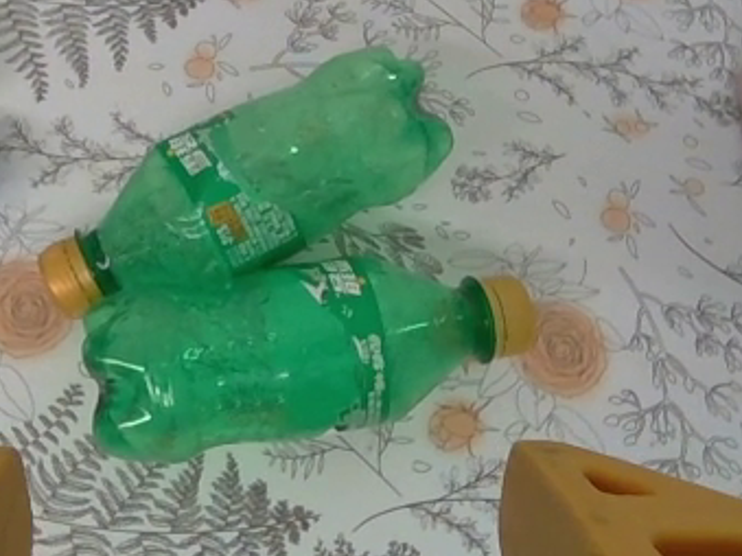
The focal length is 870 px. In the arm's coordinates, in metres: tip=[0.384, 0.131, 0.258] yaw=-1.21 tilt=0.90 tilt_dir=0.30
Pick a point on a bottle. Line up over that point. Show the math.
Bottle: at (230, 195)
Going straight down, the gripper lands at: (221, 548)
Offset right in the image ≈ 0.001 m
Offset up in the image ≈ 0.114 m
Image right, in the arm's axes = (cos(yaw), sin(yaw)) = (cos(-1.21), sin(-1.21)) = (0.353, -0.936)
Image up, in the arm's axes = (-sin(yaw), cos(yaw)) = (0.936, 0.353)
Move = offset right · image right + offset up · image up = 0.001 · (0.353, -0.936) + 0.114 · (0.936, 0.353) = (0.107, 0.039) m
Target = tip + move = (0.384, 0.131) + (0.107, 0.039) = (0.491, 0.170) m
Distance to move = √(0.107² + 0.039²) = 0.114 m
Lined up to begin with (within 0.02 m)? 0.114 ≥ 0.02, so no
